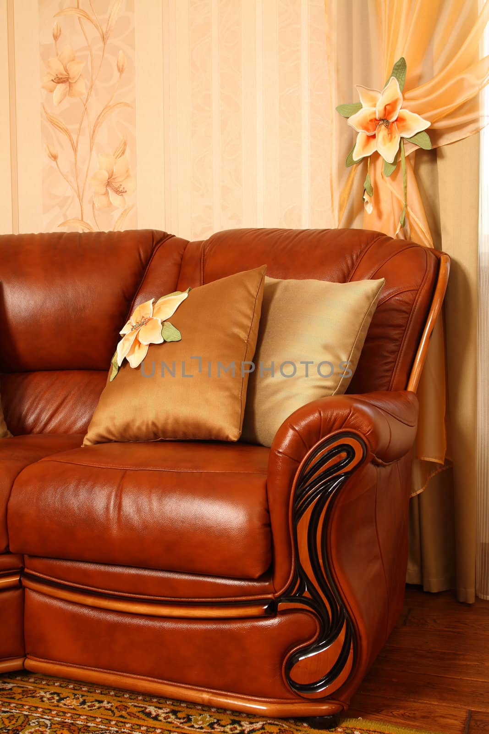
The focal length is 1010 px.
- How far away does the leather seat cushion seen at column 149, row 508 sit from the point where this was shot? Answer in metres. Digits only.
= 2.13
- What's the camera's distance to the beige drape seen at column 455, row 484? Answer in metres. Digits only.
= 2.89
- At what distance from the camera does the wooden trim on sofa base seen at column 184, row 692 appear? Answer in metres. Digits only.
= 2.15
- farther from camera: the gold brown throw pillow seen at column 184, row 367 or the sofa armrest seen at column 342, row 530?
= gold brown throw pillow
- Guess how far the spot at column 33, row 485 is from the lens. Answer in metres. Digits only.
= 2.25
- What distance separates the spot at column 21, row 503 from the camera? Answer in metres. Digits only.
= 2.25
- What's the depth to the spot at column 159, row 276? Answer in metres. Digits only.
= 3.02
